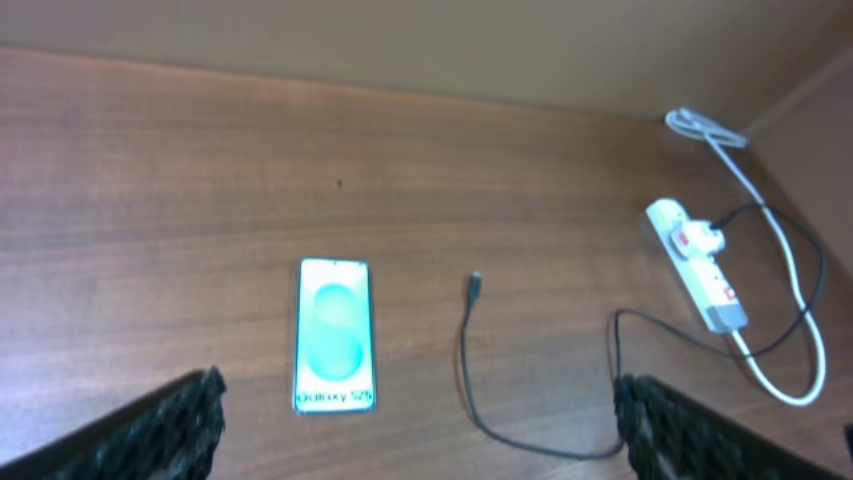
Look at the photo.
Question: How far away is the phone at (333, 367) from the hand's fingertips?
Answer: 310mm

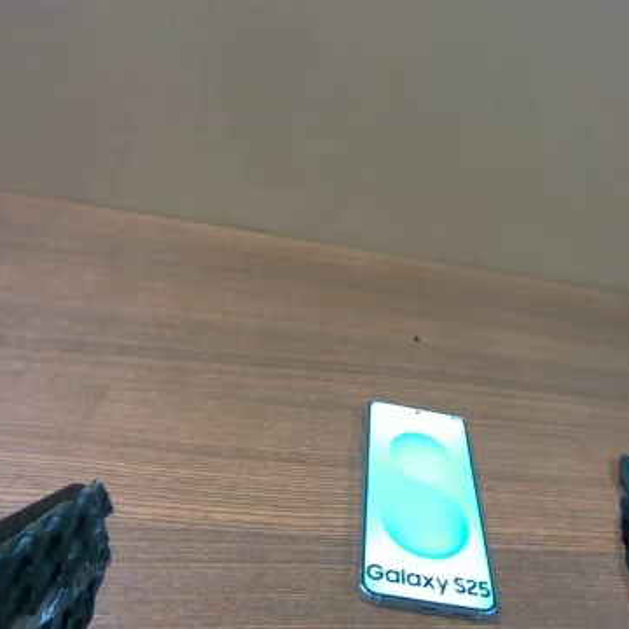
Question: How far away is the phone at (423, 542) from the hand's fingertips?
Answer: 224mm

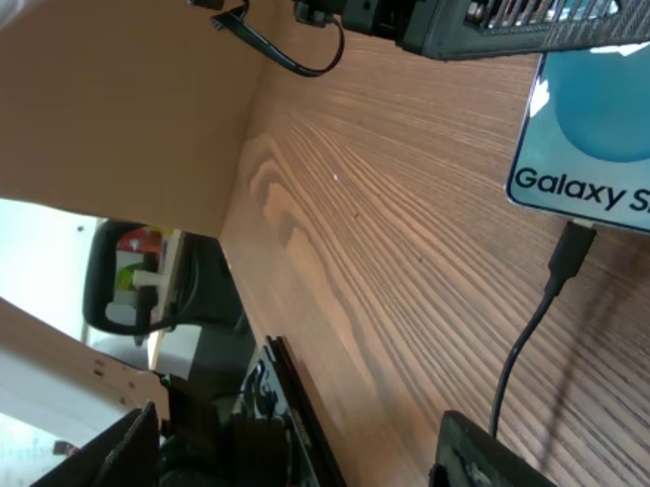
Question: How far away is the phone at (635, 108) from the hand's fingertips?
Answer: 189mm

